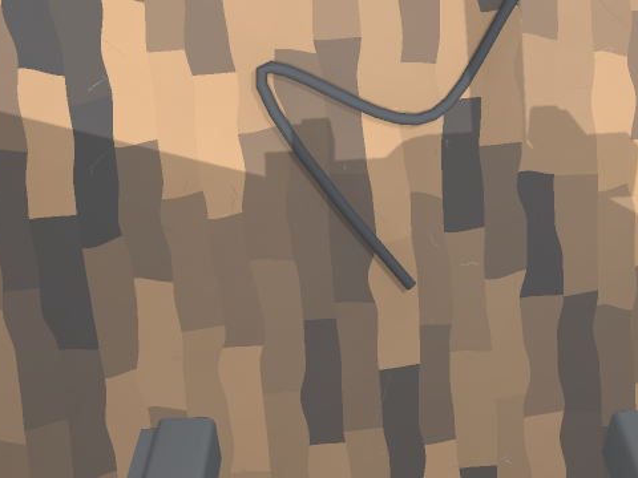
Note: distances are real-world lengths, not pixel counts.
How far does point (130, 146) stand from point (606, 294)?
281 mm

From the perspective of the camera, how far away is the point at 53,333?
1.284ft

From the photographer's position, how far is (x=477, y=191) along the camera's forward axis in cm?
40.4

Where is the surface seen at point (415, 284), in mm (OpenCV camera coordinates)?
(54, 26, 408)

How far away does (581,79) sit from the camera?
40.1 centimetres

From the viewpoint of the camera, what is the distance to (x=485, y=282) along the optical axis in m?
0.413

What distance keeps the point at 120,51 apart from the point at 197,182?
0.251ft

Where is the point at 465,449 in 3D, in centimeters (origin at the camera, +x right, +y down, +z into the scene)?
(8.7, 12.4, 42.7)

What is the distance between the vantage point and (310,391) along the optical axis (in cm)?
41.1

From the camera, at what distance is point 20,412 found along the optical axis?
396mm

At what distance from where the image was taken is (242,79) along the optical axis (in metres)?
0.381

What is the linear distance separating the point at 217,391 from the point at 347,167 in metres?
0.143

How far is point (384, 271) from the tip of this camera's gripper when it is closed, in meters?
0.269

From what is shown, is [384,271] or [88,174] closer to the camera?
[88,174]

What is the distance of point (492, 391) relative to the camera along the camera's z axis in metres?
0.423

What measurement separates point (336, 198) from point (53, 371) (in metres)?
0.177

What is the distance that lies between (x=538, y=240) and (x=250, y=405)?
0.617 feet

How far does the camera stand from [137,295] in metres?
0.393

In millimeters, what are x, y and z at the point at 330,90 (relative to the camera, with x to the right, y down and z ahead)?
(6, -77, 381)

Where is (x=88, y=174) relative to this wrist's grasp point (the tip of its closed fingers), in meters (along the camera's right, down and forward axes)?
(-0.137, -0.071, 0.243)

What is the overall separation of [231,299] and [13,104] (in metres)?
0.149
